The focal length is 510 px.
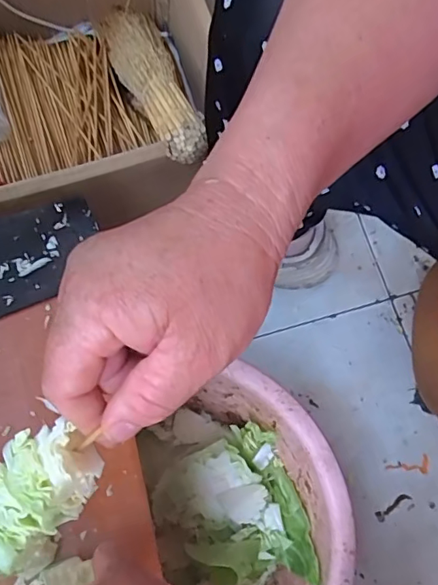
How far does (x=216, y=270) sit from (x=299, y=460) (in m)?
0.40

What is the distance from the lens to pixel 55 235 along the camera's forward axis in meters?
0.44

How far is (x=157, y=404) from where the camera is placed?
0.20 m

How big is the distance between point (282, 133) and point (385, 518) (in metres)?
0.59

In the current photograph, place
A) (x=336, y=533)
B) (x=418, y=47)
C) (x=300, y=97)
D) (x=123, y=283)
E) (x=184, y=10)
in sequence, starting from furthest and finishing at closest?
(x=184, y=10) > (x=336, y=533) > (x=418, y=47) > (x=300, y=97) > (x=123, y=283)

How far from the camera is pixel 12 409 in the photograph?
0.39 meters

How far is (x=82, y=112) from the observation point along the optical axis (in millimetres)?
635

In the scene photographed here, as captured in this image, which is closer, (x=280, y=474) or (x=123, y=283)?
(x=123, y=283)

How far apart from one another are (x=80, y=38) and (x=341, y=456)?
639 mm

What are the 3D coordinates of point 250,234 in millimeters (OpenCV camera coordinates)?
(11, -21, 200)

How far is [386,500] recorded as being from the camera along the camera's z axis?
0.65 metres

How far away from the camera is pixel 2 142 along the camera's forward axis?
1.911ft

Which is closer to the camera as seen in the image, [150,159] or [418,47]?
[418,47]

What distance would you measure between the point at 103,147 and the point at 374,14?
1.477 ft

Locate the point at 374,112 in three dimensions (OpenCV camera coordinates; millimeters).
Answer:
(68, -77, 244)

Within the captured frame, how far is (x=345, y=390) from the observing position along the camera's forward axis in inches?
27.30

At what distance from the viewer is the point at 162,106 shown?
0.51 meters

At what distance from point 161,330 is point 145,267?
24mm

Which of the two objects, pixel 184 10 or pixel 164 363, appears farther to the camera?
pixel 184 10

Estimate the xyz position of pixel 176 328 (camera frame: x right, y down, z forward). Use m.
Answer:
(-0.016, 0.014, 0.186)

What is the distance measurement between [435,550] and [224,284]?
0.62 m

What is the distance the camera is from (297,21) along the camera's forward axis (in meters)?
0.24

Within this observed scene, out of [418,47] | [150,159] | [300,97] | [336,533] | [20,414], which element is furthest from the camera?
[150,159]
